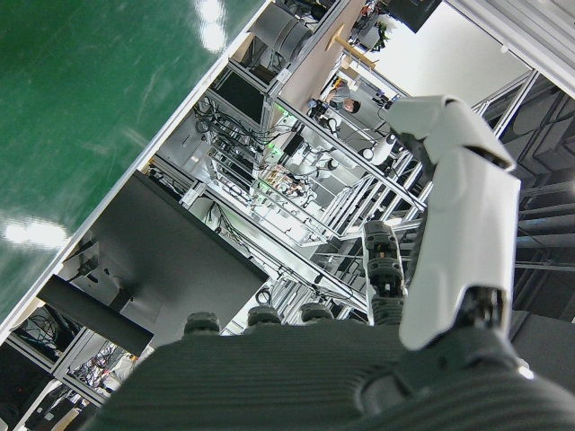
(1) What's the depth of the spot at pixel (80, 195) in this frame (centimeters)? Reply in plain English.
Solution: Close to 23.9 cm.
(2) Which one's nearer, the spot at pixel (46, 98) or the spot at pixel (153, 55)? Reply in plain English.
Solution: The spot at pixel (46, 98) is the nearer one.
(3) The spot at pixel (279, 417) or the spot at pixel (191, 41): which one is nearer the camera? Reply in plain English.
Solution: The spot at pixel (279, 417) is nearer the lens.
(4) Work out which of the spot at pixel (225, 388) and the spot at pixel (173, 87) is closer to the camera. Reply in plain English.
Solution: I'd say the spot at pixel (225, 388).
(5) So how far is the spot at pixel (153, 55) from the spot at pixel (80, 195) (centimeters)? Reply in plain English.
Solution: About 9.1 cm, straight-line.
